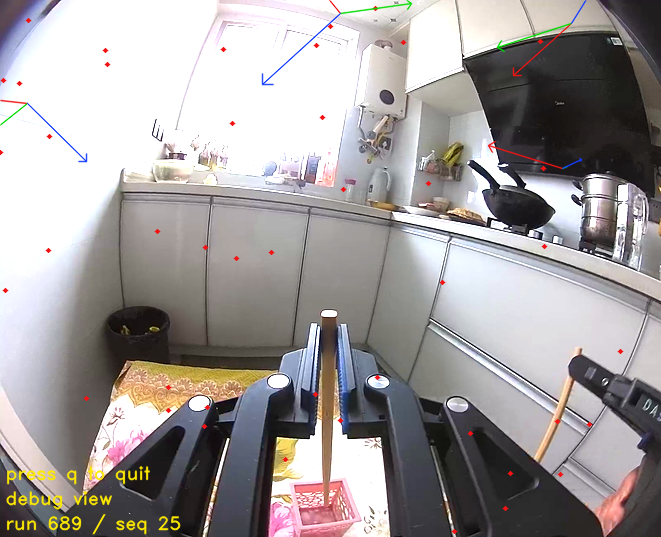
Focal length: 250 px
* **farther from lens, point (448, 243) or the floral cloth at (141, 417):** point (448, 243)
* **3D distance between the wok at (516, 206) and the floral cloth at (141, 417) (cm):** 123
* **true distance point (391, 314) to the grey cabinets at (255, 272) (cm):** 63
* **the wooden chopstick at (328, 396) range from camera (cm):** 12
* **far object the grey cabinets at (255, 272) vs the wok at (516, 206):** grey cabinets
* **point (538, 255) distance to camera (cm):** 52
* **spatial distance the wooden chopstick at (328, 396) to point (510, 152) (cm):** 137
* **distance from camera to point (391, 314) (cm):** 115
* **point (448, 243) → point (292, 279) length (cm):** 65
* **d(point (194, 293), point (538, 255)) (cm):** 120
